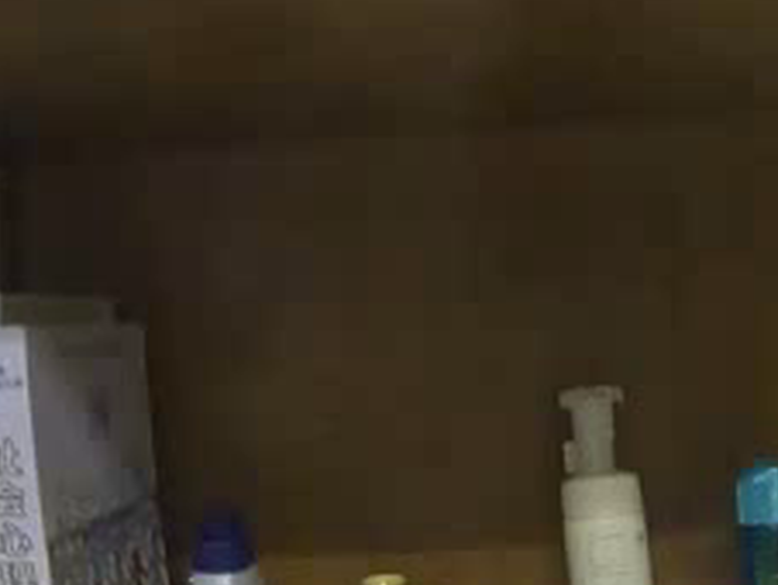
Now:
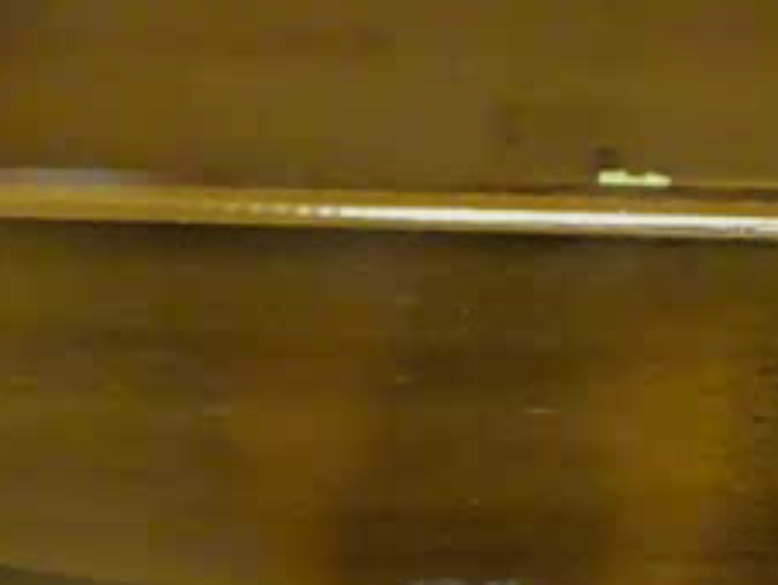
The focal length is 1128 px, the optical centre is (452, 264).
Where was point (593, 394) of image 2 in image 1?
out of view
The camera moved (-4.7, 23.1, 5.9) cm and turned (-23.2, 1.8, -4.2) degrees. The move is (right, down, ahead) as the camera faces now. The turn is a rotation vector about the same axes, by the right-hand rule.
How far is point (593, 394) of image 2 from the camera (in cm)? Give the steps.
Same point in image 1: out of view, so can't triangulate
Estimated depth ~ 13.1 cm
